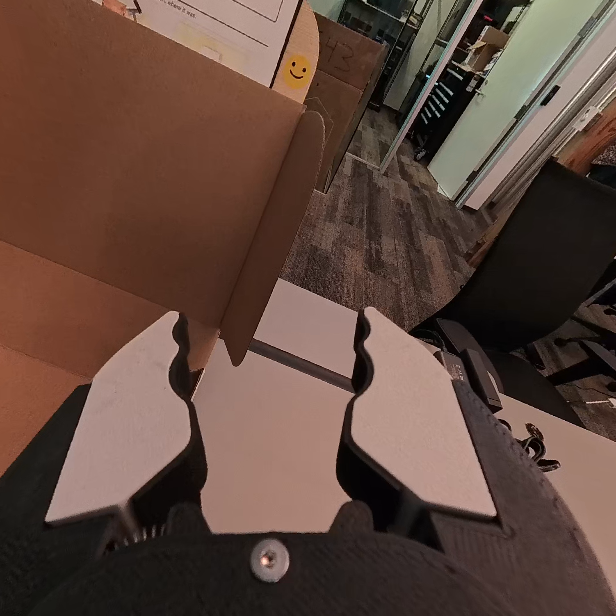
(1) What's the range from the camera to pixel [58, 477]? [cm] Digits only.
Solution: 5.9
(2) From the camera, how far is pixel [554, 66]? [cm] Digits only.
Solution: 327.8
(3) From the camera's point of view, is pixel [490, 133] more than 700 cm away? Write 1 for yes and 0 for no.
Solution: 0
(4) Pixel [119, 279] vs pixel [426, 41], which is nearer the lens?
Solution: pixel [119, 279]
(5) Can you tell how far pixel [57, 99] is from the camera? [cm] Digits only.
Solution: 29.0
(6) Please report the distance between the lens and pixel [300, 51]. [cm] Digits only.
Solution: 30.8
